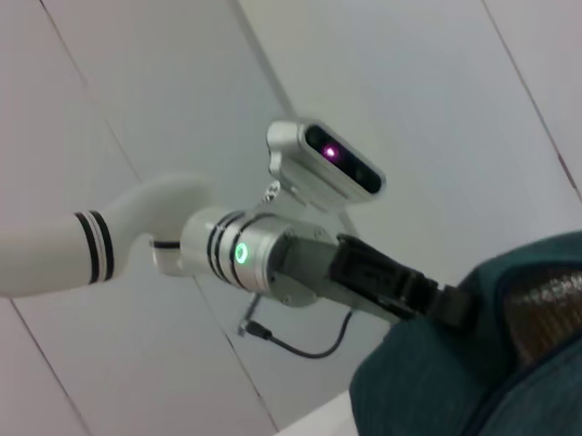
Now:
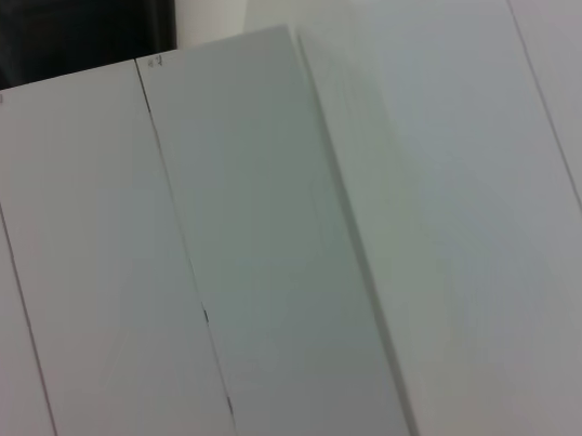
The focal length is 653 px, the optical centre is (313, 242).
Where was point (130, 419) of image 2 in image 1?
[97, 299]
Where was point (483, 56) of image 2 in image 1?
out of view
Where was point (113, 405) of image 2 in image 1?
[76, 290]
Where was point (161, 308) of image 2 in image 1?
[100, 190]
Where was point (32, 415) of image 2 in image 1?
[0, 315]
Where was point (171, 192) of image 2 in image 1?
[79, 70]
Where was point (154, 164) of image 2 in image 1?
[53, 45]
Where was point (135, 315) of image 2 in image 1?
[75, 201]
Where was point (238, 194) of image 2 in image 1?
[148, 60]
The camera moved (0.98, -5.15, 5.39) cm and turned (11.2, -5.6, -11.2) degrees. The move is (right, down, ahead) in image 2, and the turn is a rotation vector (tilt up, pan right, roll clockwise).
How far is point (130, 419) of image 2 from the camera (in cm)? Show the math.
In image 1: (97, 299)
Lens distortion: small
With the camera's turn undone = (97, 299) rotated by (-11.2, 5.6, 11.2) degrees = (141, 390)
Parallax in y = 390 - 419 = -29 px
Pixels from centre = 390 - 242 = 148 px
Depth = (focal length * move down - pixels from centre * move ahead) / parallax = (653 * (-5.15) - 148 * 5.39) / (-29) = (-3362.95 - 797.72) / (-29) = -4160.67 / (-29) = 143.5 cm
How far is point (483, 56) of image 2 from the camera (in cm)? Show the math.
In image 1: out of view, so can't triangulate
Depth ~ 76.1 cm
